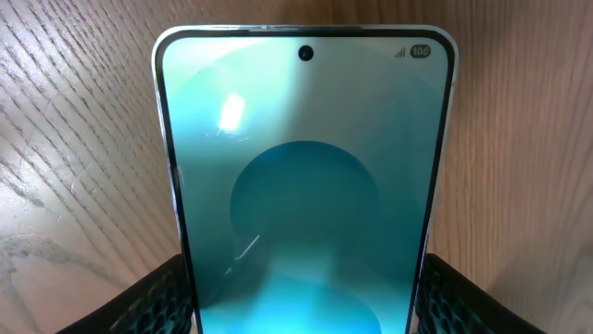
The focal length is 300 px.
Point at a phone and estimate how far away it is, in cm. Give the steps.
Position in the image: (303, 108)
Edge pixels: (170, 179), (435, 179)
Size in pixels = 435 - 170 = 265 px
Physical size ≈ 7.0 cm
Distance = focal length × physical size / size in pixels = 300 × 7.0 / 265 = 7.9 cm
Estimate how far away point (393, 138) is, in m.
0.076
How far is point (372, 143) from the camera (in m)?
0.077
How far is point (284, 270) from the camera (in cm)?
8.8
